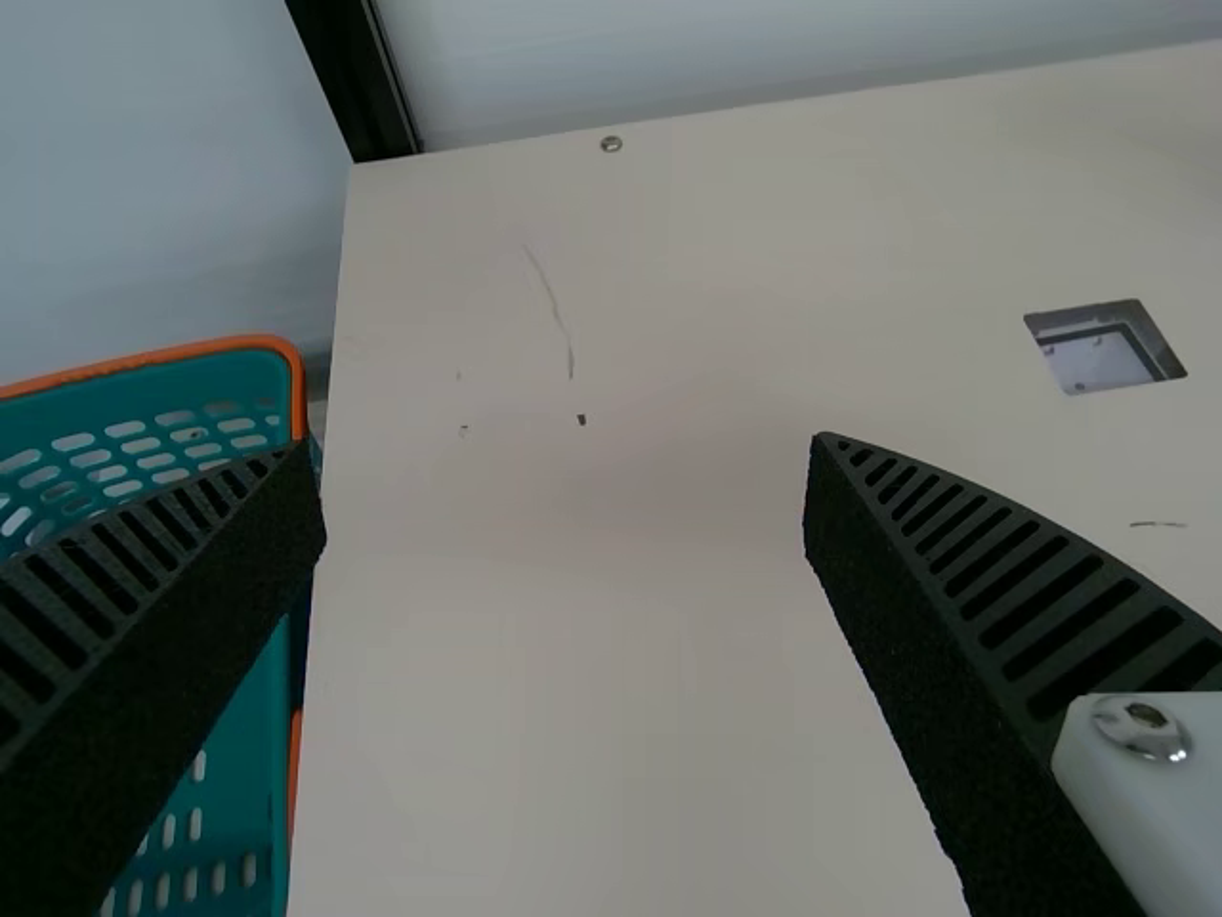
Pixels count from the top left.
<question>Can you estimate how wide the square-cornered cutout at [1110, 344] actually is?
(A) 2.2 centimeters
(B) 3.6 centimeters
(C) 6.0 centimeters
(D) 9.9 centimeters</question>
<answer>C</answer>
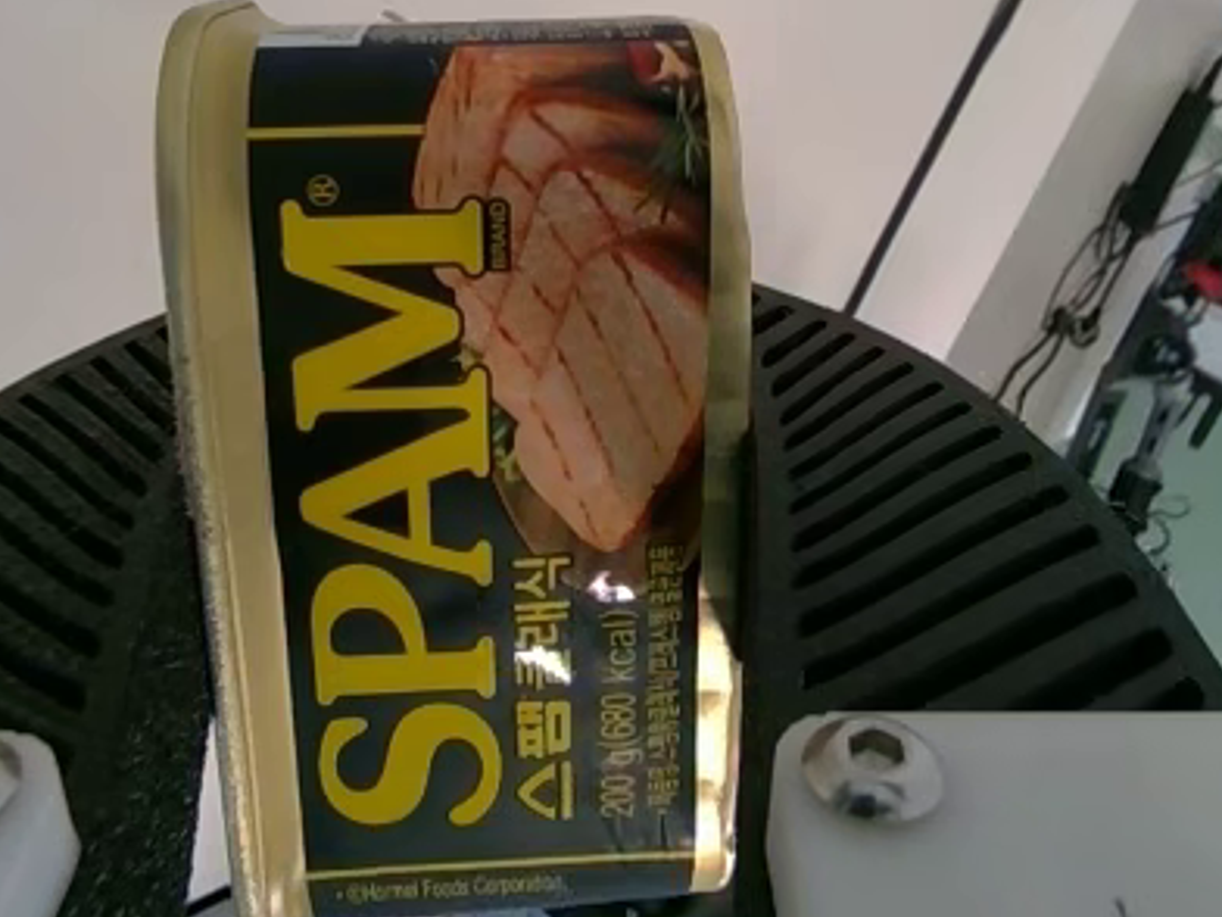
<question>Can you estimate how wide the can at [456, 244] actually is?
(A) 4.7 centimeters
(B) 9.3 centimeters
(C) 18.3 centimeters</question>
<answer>A</answer>
